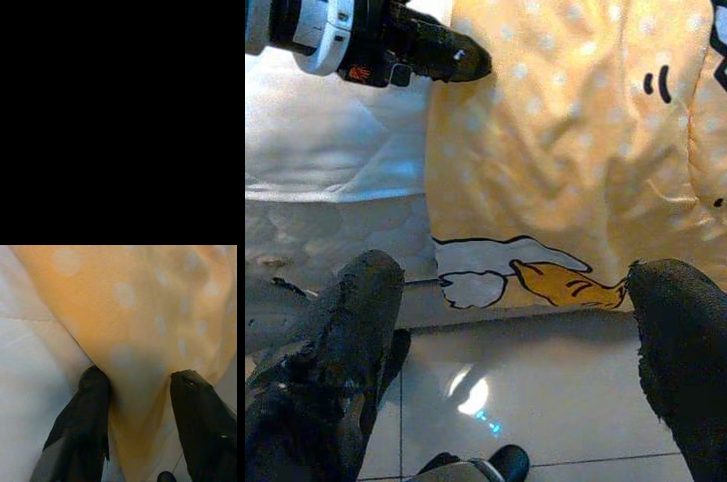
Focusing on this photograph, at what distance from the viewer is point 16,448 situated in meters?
0.076

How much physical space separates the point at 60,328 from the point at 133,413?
5.0 cm

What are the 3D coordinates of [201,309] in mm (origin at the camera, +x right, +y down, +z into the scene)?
(49, -32, 116)

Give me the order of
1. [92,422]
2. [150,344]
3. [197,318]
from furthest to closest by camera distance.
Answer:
1. [197,318]
2. [150,344]
3. [92,422]

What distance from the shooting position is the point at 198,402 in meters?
0.069

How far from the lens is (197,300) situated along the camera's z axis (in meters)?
0.114

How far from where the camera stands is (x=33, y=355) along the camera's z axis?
0.081m

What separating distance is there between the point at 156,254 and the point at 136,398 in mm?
66

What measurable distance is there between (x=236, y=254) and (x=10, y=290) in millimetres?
144

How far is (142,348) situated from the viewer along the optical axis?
0.087 metres

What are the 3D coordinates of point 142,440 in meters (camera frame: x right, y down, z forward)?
(0.012, 0.040, 0.103)

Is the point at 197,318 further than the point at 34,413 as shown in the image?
Yes

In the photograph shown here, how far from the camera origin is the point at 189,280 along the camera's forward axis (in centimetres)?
11.0

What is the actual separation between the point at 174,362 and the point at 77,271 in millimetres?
62

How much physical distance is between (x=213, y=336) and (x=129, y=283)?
81 millimetres

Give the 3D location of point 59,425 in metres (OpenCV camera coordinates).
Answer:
(-0.019, 0.020, 0.066)

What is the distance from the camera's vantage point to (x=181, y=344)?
11.0cm

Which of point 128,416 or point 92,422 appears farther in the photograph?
point 128,416

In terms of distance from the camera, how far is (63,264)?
7.3 cm

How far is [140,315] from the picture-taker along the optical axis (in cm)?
8.4

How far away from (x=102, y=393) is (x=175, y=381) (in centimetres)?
3.1

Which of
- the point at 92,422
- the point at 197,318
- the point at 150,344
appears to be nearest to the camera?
the point at 92,422

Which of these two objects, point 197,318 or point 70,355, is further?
point 197,318
